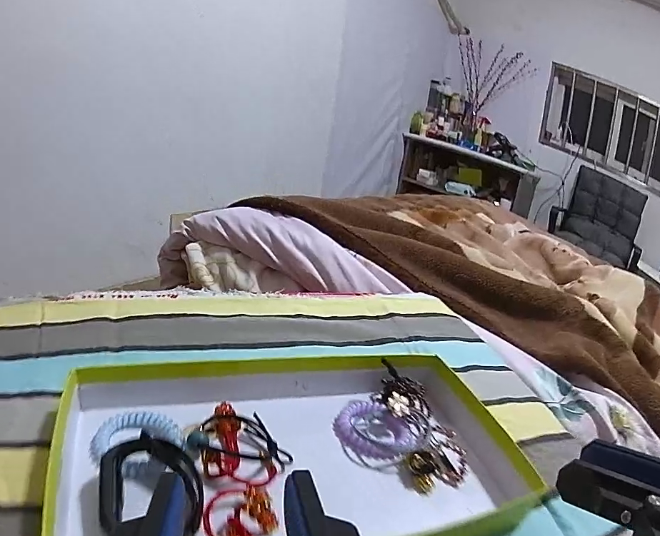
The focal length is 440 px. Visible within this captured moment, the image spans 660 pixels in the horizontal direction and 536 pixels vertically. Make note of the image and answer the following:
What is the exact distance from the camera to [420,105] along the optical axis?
8.139 ft

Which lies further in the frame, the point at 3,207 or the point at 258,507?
the point at 3,207

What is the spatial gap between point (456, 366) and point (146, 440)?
0.959ft

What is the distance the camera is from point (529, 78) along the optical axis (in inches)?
91.09

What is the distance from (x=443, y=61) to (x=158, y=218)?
2111 millimetres

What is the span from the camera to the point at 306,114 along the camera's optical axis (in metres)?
1.776

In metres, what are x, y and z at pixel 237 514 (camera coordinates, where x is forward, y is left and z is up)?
(0.191, 0.043, -0.122)

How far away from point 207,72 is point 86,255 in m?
0.727

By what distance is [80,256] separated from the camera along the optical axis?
118.5 cm

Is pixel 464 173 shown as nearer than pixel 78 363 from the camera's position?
No

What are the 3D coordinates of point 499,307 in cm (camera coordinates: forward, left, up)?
(70.8, -29.0, -5.2)

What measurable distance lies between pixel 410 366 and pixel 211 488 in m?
0.189

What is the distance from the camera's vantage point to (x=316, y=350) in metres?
0.378

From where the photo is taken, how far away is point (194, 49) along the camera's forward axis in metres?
1.269

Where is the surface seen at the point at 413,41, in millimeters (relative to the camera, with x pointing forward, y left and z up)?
(2222, -527, 1293)

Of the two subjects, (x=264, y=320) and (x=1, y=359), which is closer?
(x=1, y=359)

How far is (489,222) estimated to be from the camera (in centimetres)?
137.1

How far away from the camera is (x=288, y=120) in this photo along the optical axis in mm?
1702

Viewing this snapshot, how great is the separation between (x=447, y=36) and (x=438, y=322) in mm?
2640

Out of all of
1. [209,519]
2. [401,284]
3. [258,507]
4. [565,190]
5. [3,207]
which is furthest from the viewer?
[565,190]

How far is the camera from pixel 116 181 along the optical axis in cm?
120.9

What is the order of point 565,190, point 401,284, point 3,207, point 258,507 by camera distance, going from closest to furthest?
1. point 258,507
2. point 401,284
3. point 3,207
4. point 565,190

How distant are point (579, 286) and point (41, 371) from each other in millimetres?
1078
